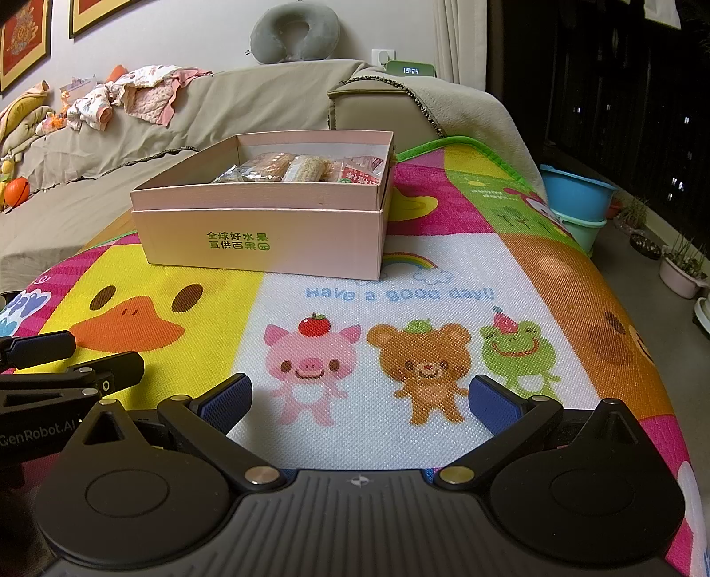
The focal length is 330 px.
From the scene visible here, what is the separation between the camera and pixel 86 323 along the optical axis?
183 millimetres

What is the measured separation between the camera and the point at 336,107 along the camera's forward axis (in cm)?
39.4

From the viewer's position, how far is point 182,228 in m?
0.21

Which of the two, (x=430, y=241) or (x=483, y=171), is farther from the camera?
(x=483, y=171)

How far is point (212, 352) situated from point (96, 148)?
1408 mm

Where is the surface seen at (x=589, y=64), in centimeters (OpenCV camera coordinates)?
(202.6, -208.9, 181.2)

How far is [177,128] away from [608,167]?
2902 mm

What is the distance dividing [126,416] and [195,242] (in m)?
0.18

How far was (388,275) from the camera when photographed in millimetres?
227

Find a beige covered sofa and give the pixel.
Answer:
[89,147]

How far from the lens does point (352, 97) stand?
1.262 ft

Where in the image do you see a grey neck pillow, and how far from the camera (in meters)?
(294,31), 0.864 meters

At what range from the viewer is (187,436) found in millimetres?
64

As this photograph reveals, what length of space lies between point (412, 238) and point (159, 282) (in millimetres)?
207

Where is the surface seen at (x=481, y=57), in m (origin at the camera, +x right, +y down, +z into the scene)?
(0.284, -0.569, 0.579)

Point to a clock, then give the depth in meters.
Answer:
(410, 70), 0.816 meters

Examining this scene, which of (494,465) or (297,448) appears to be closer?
(494,465)

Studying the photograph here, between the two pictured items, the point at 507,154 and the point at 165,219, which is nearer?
the point at 165,219

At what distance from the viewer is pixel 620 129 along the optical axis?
173.4 cm

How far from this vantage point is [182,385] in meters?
0.15

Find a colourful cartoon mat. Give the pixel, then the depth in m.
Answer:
(399,284), 0.218 m

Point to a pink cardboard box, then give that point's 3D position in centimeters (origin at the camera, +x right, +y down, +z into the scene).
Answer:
(262, 242), at (-6.5, -3.9, 21.3)
